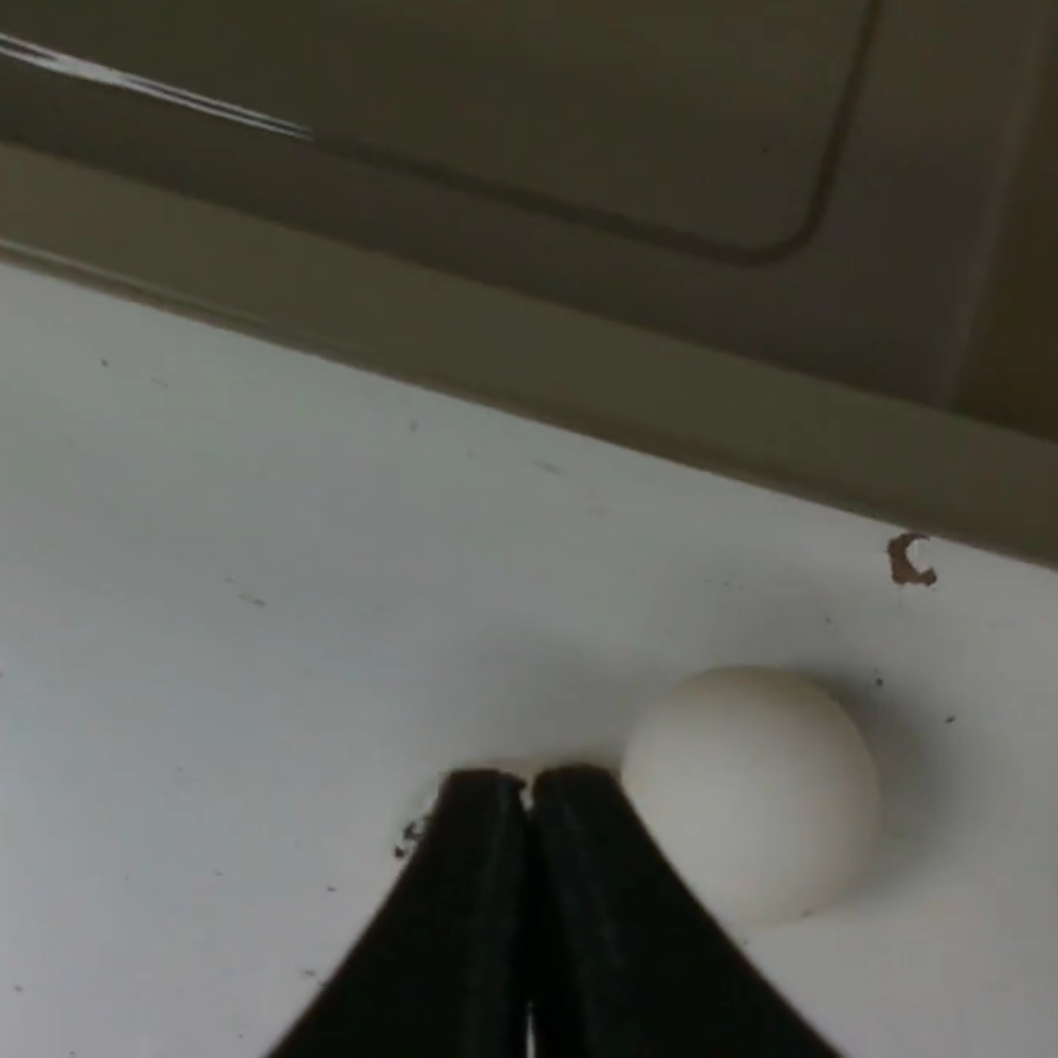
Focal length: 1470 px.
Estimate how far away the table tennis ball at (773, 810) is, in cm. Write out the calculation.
True size ~ 4.0 cm
Opposite edges: (686, 680), (831, 898)
Apparent size = sqrt((831 - 686)**2 + (898 - 680)**2) = 262 px
Distance from the camera = focal length * true size / apparent size = 1470 * 4.0 / 262 = 22.4 cm
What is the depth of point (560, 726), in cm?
25.9
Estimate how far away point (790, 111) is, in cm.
28.9
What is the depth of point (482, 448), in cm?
27.2
